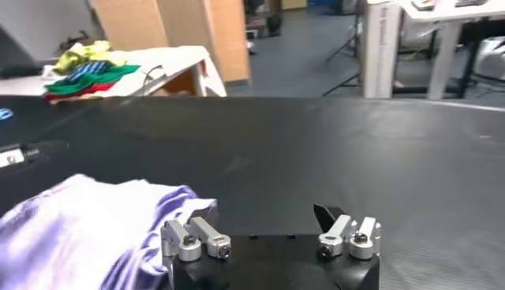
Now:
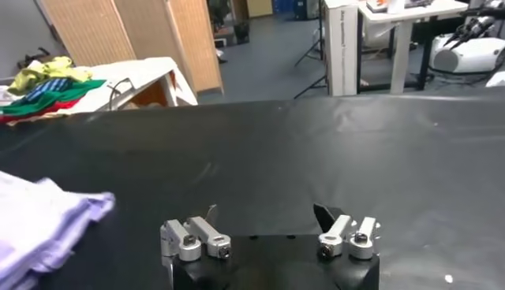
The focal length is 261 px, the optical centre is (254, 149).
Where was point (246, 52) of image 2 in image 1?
[277, 45]
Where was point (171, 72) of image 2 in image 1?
[202, 61]
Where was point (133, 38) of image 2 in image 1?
[168, 25]
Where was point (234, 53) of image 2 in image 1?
[265, 45]
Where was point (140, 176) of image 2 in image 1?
[169, 164]
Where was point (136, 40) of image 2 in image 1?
[170, 28]
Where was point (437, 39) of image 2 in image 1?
[486, 41]
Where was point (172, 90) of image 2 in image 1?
[202, 79]
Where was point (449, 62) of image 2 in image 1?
[497, 68]
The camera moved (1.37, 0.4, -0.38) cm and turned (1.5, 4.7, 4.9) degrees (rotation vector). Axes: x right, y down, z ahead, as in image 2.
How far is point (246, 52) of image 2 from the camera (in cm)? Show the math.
Same point in image 1: (277, 45)
Lens distortion: small
Without the rotation = (277, 45) rotated by (-1.5, -4.7, -4.9) degrees = (247, 52)
Parallax in x = 247 - 246 = 1 px, too small to triangulate
Estimated depth: about 430.1 cm
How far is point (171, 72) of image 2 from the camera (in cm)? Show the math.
Same point in image 1: (202, 61)
Lens distortion: small
Without the rotation = (202, 61) rotated by (-1.5, -4.7, -4.9) degrees = (173, 72)
Parallax in x = 173 - 171 = 2 px, too small to triangulate
Estimated depth: about 127.4 cm
